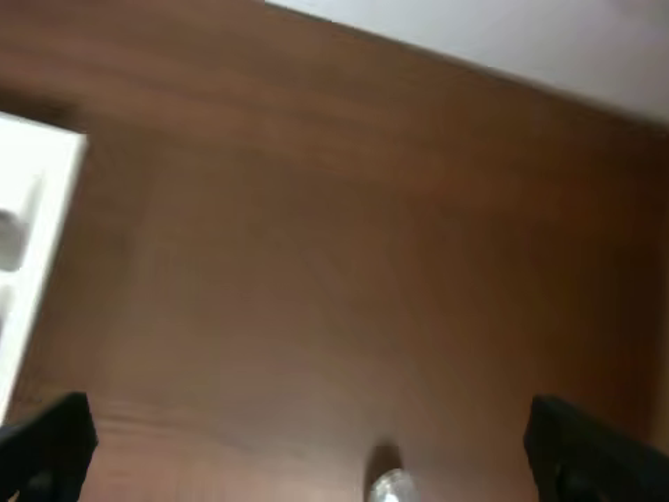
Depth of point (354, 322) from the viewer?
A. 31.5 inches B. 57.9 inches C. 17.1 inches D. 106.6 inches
C
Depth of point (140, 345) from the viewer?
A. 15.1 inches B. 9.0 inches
A
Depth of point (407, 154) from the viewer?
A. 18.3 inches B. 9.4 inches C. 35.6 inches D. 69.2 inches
A
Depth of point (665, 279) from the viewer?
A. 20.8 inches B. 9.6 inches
A
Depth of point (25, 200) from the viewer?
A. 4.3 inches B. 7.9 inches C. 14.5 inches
C
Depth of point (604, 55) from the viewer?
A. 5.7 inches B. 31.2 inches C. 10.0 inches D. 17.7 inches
D
